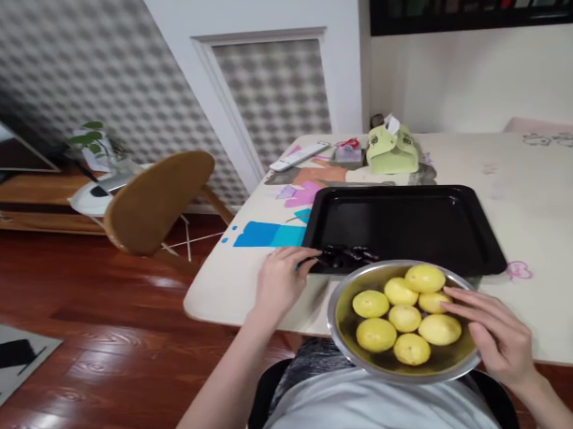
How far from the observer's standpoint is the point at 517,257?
42.3 cm

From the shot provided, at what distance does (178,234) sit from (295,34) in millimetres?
1475

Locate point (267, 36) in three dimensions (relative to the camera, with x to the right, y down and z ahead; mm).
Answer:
(-46, -707, 957)

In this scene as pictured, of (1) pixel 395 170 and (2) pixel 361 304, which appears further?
(1) pixel 395 170

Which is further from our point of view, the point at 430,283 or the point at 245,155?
the point at 245,155

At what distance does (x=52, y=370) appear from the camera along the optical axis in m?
1.29

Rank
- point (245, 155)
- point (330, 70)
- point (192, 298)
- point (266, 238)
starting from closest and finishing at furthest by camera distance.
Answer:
point (192, 298) → point (266, 238) → point (330, 70) → point (245, 155)

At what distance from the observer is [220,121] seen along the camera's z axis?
4.281ft

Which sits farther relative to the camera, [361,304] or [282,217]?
[282,217]

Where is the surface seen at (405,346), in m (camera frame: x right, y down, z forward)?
(0.141, 0.210, 0.318)

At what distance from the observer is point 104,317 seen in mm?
1563

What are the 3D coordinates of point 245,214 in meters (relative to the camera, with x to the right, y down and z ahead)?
(-0.083, 0.002, 0.672)

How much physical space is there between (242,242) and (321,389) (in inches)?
13.85

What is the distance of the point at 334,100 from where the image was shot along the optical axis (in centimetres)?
106.3

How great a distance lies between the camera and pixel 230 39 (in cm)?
100.6

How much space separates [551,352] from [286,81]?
1.19m

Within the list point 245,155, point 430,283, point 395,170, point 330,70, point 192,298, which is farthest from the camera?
point 245,155

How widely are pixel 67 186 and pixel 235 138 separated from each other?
97.7 centimetres

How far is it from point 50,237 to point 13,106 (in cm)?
83.9

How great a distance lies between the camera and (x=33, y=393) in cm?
121.9

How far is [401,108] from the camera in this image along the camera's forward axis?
4.122 feet

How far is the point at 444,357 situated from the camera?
317 millimetres

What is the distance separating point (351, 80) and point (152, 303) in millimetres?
1604
